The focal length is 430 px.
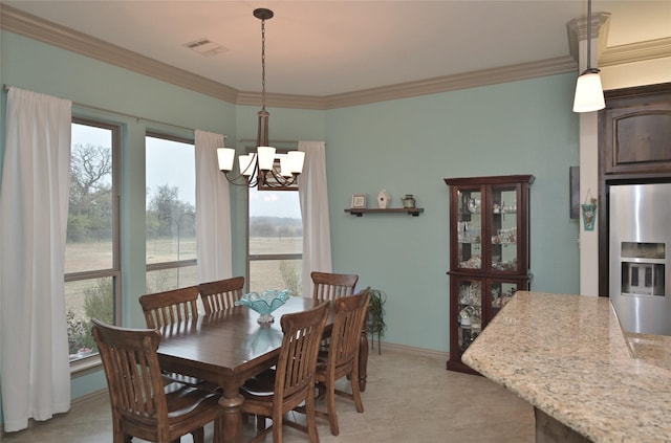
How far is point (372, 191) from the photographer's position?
4980 mm

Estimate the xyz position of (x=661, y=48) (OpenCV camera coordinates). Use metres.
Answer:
(2.72, -1.44, 3.62)

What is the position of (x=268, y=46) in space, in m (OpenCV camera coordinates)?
(-0.57, -1.49, 3.69)

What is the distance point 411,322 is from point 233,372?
291 centimetres

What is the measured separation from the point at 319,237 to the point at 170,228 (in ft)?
5.33

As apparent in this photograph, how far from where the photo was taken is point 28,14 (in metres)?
3.04

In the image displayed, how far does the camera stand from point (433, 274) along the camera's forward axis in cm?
459

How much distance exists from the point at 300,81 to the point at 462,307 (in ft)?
9.37

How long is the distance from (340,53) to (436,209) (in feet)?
6.11

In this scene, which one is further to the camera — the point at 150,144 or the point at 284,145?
the point at 284,145

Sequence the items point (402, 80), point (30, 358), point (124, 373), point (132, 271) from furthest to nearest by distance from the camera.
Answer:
point (402, 80), point (132, 271), point (30, 358), point (124, 373)

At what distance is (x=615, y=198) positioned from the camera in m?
3.12

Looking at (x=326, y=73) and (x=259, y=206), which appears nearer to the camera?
(x=326, y=73)

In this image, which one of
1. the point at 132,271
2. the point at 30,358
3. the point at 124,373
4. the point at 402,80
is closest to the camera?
the point at 124,373

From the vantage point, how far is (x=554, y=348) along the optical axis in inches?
57.1

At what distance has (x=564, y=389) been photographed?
1.11 m

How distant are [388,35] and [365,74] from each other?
3.15ft

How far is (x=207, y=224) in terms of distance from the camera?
4.45 m

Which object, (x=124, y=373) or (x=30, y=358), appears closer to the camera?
(x=124, y=373)

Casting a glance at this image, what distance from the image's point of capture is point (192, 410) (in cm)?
228

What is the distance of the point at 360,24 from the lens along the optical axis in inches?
128

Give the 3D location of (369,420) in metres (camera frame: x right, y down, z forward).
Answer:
(0.25, 1.46, 3.17)

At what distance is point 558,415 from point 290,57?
3.63m
